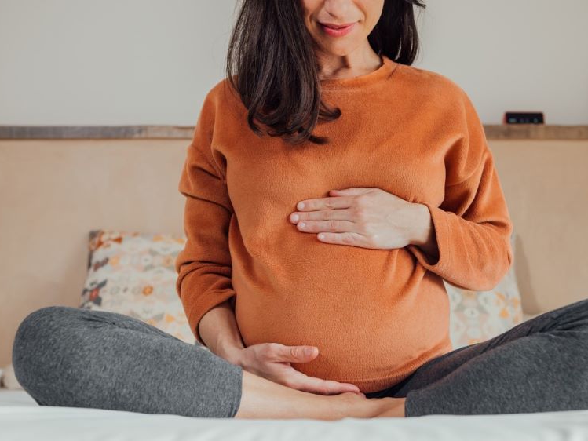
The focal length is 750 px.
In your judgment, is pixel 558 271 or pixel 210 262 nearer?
pixel 210 262

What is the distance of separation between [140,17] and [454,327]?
1503 millimetres

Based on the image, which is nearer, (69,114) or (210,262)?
(210,262)

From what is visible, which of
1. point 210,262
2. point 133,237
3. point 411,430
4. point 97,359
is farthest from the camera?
point 133,237

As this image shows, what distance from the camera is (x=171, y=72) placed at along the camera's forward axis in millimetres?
2576

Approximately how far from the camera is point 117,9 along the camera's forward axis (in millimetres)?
2605

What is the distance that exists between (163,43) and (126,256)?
2.65 ft

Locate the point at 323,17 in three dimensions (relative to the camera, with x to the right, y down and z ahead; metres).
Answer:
(0.05, -0.32, 1.16)

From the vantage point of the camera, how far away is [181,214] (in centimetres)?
246

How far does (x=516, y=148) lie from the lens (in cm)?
243

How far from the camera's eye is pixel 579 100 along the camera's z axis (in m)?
2.51

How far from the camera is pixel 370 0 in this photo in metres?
1.15

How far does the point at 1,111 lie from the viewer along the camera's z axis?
101 inches

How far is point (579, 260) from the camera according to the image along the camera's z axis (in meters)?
2.40

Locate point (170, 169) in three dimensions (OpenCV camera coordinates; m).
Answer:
(-0.40, -0.17, 2.47)

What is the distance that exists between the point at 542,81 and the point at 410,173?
1.60m

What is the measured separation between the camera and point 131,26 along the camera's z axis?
2.59m

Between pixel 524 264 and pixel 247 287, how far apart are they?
1.50 meters

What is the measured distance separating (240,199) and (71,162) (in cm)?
145

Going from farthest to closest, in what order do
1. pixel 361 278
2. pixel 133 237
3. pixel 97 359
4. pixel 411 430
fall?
pixel 133 237, pixel 361 278, pixel 97 359, pixel 411 430

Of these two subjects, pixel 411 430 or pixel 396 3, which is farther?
pixel 396 3

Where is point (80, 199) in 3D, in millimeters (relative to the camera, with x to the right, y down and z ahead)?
(-693, -68, 2464)

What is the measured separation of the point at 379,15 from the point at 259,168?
0.31 m
